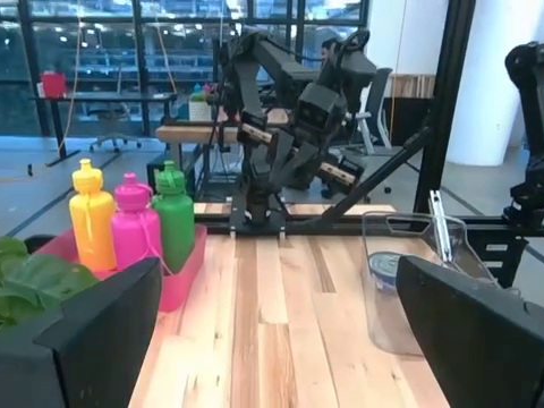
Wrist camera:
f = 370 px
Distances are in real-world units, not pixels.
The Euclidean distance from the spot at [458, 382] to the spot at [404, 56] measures 4.87 m.
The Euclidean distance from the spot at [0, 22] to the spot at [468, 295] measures 5.64 m.
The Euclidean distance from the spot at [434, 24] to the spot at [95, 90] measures 4.04 m.
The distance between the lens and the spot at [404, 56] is 4.37 m.
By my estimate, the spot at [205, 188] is 3.06 m from the camera.
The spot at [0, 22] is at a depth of 4.14 m.
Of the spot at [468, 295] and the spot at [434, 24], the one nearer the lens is the spot at [468, 295].
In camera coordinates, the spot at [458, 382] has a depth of 0.08 m.
